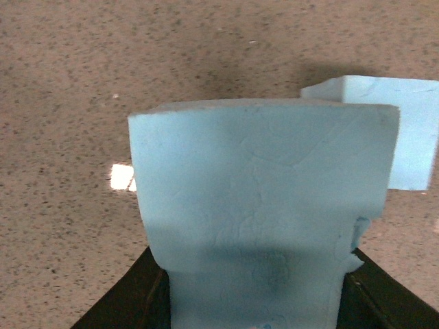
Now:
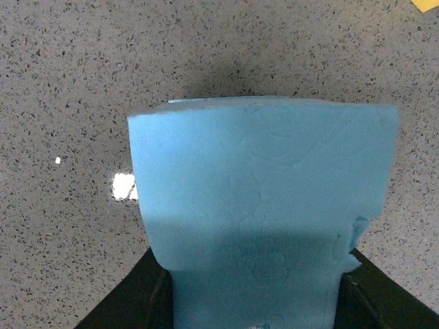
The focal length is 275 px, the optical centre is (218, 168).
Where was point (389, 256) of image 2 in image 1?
out of view
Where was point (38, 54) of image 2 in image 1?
[178, 25]
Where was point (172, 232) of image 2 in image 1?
moved
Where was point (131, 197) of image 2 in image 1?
hidden
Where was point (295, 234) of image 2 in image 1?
moved
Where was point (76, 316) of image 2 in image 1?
hidden
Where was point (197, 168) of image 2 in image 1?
moved
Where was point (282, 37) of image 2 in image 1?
[402, 32]
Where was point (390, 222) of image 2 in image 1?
out of view
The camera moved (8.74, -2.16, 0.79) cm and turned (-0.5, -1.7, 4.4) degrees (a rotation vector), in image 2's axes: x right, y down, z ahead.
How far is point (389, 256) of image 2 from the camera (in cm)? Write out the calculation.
In image 1: out of view, so can't triangulate
Estimated depth ≈ 21.5 cm
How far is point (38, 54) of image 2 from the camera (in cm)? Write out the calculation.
In image 1: (178, 25)
Lens distortion: small
Corrected for the turn = (178, 25) rotated by (0.5, 1.7, -4.4) degrees = (175, 26)
Parallax in x = 175 - 38 = 137 px
Pixels from centre = 175 - 218 = -43 px
Depth = (focal length * move right - pixels from centre * move ahead) / parallax = (275 * 8.74 - (-43) * 0.79) / 137 = (2403.5 - (-33.97)) / 137 = 2437.47 / 137 = 17.8 cm
